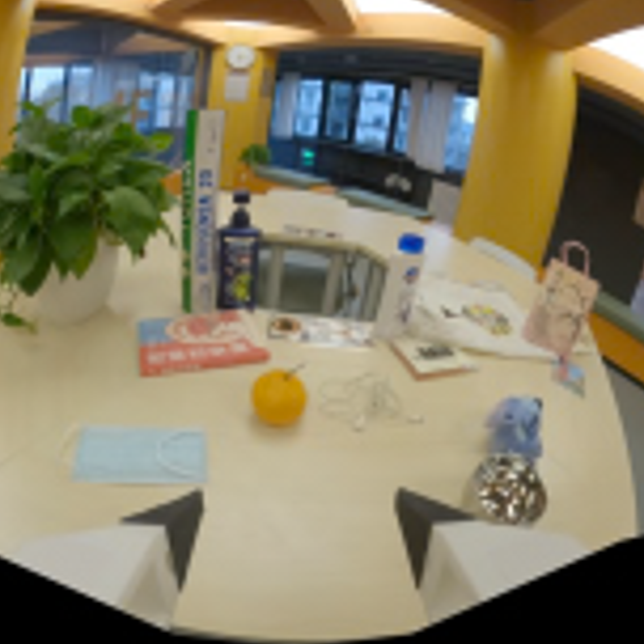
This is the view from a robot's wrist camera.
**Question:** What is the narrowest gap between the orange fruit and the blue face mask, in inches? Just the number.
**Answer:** 2.8

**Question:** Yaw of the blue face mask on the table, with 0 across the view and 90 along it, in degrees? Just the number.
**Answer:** 17

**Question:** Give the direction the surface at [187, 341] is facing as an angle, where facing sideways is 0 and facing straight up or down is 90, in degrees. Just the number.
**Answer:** 89

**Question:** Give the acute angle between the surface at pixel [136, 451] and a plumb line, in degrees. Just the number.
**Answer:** 90

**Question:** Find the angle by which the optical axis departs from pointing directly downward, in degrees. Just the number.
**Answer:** 60

